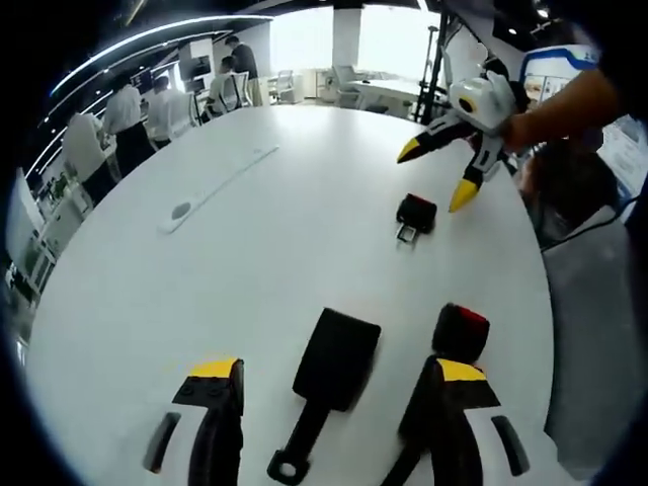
distance camera the surface at (329, 170)
A: 0.174 metres
B: 0.352 metres
C: 0.714 metres
Answer: B
What distance is the surface at (498, 246) from the camera at?
A: 0.523 metres
B: 0.256 metres
C: 0.126 metres
D: 1.068 metres
Answer: B
Depth check: is the surface at (490, 381) in front of the surface at (492, 216) from the camera's point of view?
A: Yes
B: No
Answer: A
The surface at (318, 150) — depth?
A: 0.234 metres
B: 0.408 metres
C: 0.710 metres
Answer: B
camera to the surface at (253, 429) distance pls
A: 0.256 metres
B: 0.065 metres
C: 0.129 metres
Answer: C
Can you tell how far the surface at (180, 192) is from the camera?
A: 0.204 metres
B: 0.332 metres
C: 0.126 metres
Answer: B
